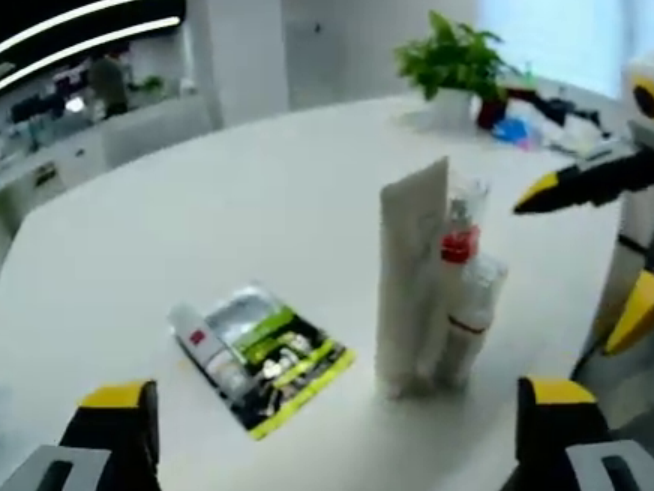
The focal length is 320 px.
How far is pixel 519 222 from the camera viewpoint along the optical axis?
0.437 m

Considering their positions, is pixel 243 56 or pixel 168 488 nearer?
pixel 168 488

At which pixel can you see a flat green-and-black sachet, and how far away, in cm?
[278,355], 27.9 cm

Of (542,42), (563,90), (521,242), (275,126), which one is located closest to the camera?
(521,242)

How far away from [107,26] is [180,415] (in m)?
5.416

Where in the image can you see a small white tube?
(209, 346)

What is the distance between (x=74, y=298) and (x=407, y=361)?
45.2 cm

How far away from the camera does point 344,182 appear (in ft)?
1.929

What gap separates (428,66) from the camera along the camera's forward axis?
0.847 m

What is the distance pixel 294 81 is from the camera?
324.3cm

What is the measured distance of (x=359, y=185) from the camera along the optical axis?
1.866 ft

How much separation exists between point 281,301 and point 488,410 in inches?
9.22

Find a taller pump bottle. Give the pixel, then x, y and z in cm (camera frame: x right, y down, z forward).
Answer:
(458, 225), at (8.2, -1.2, 18.8)

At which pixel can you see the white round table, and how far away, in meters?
(191, 222), 0.500 meters

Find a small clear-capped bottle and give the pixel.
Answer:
[471,316]

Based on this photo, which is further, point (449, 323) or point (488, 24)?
point (488, 24)

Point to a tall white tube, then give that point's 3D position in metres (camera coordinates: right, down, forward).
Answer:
(410,275), at (0.043, 0.015, 0.160)

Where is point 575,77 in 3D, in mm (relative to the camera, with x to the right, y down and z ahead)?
(1606, -1088, 1369)

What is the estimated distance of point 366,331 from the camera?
300 millimetres

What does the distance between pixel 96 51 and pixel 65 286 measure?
16.633 feet

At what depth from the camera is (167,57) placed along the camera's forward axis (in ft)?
12.702

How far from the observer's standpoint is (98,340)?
11.57 inches

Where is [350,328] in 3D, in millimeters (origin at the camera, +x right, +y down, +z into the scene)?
(23, 80, 303)
